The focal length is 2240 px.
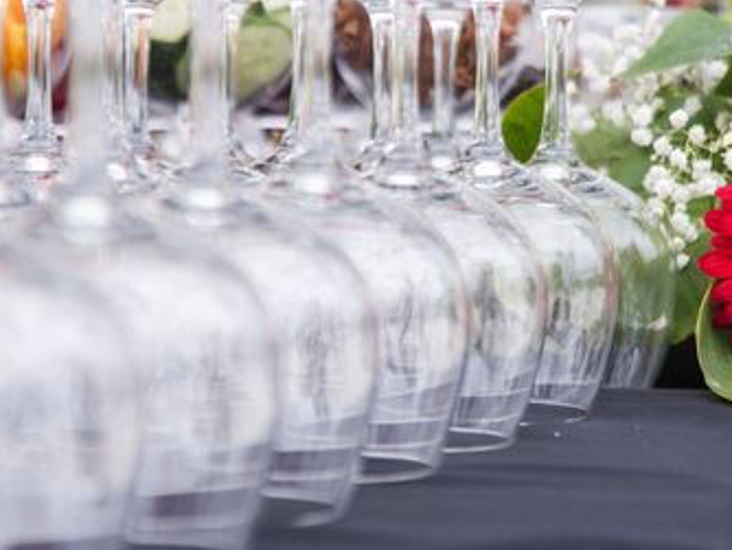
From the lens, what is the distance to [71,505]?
27.8 inches

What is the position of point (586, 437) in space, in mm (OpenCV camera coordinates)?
(103, 76, 1056)

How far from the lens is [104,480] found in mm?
709

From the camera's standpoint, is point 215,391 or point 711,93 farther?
point 711,93

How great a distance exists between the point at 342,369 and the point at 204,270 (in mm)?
98

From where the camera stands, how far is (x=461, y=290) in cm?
92

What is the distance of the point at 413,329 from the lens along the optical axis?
913 millimetres

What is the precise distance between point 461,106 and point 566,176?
28cm

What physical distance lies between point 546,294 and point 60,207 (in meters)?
0.34

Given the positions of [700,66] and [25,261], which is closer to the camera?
[25,261]

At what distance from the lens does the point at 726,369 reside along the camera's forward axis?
1177 mm

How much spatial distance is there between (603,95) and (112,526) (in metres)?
0.96

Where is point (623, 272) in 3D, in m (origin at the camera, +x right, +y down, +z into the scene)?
(0.13, 0.00, 1.17)

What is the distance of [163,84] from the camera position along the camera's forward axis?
1350 mm

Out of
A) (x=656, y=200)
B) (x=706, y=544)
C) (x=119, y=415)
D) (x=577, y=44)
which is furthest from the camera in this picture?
(x=577, y=44)

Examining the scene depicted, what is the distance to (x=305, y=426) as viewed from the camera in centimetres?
85

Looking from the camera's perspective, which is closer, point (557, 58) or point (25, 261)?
point (25, 261)

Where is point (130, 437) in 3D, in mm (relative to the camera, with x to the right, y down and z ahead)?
(-74, 51, 711)

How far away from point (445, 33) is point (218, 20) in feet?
0.71

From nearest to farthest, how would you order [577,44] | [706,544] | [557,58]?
[706,544], [557,58], [577,44]

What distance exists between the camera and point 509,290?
100 centimetres

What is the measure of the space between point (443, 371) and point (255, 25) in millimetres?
480

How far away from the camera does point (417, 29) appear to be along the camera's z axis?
0.98 metres
